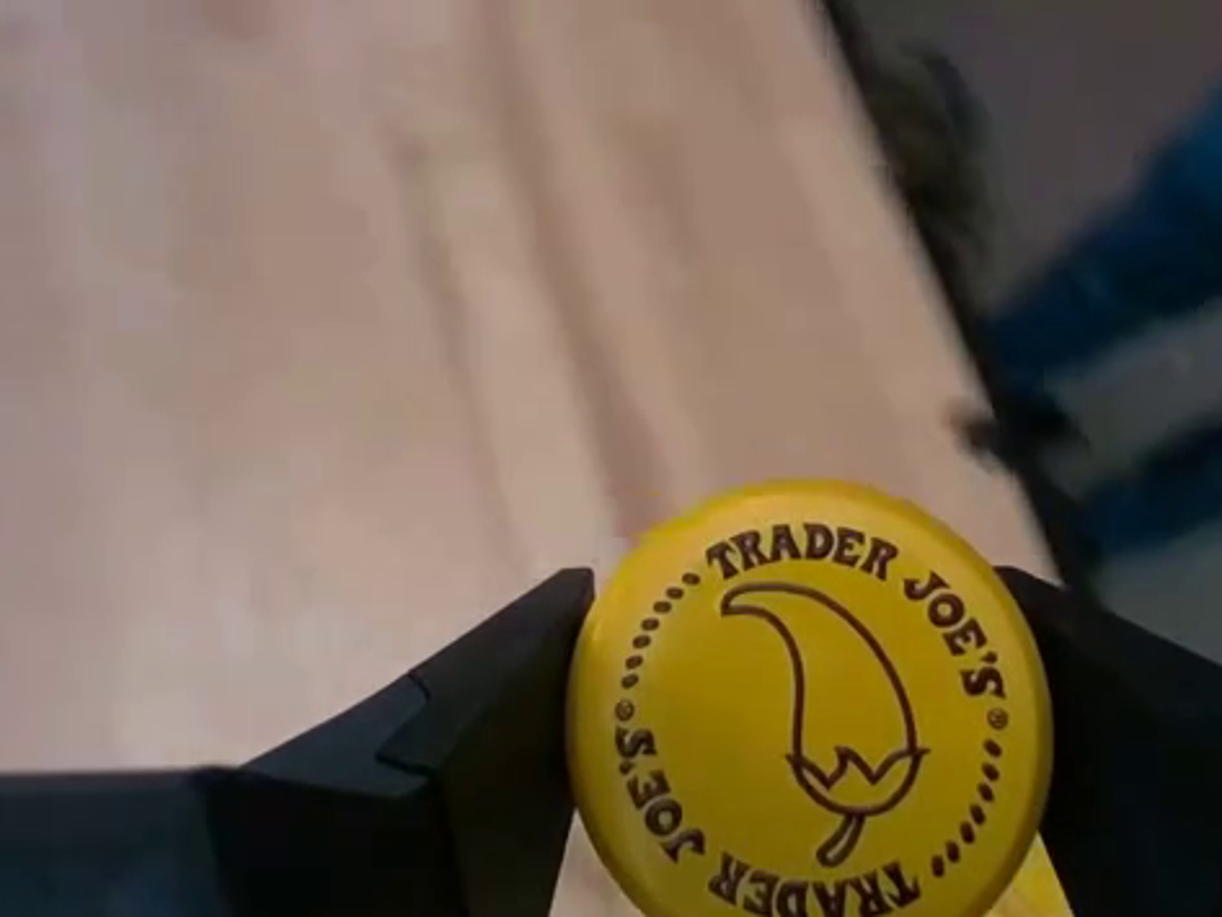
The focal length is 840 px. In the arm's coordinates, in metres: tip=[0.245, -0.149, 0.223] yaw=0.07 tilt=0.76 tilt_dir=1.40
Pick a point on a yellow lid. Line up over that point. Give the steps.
Yellow lid: pixel (809, 703)
Going straight down, the gripper lands at: (786, 619)
Gap right in the picture: about -0.006 m, ignoring height (the point only appears right of the landing spot because of the viewpoint)
Gap up in the picture: about -0.014 m
Picture right, in the arm's axes = (cos(yaw), sin(yaw)) = (cos(0.07), sin(0.07)) = (0.998, 0.070)
Picture up, in the arm's axes = (-sin(yaw), cos(yaw)) = (-0.070, 0.998)
Move = gap right * picture right + gap up * picture up = -0.006 * (0.998, 0.070) + (-0.014) * (-0.070, 0.998) = (-0.005, -0.014) m
New position = tip + move = (0.245, -0.149) + (-0.005, -0.014) = (0.240, -0.163) m
Length of the move = sqrt((-0.005)^2 + (-0.014)^2) = 0.015 m
Already lined up (within 0.02 m)? 0.015 < 0.02, so yes
